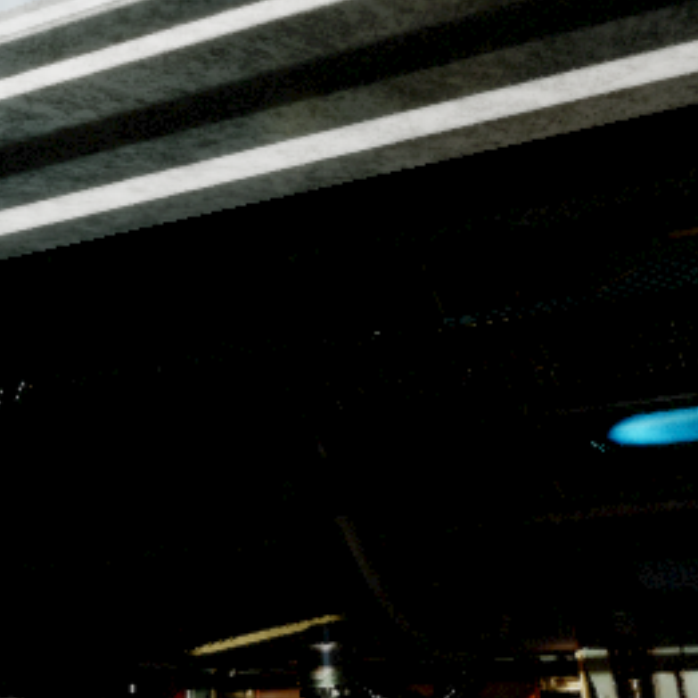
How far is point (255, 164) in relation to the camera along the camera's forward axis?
3.73 ft

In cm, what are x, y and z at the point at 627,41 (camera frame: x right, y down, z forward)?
(30, -33, 86)

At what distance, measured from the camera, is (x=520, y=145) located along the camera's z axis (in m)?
1.13

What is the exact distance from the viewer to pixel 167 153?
108 cm

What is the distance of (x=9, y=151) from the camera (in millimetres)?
1041

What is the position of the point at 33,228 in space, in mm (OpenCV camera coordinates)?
(-480, -194, 1329)

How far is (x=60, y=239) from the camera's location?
1.39 metres

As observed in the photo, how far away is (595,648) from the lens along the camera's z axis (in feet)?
23.1

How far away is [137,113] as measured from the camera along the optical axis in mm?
963

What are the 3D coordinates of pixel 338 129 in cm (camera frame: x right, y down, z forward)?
(-1, -28, 104)

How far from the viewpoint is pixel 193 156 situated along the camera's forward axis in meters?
1.10

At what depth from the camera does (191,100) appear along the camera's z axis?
0.94m
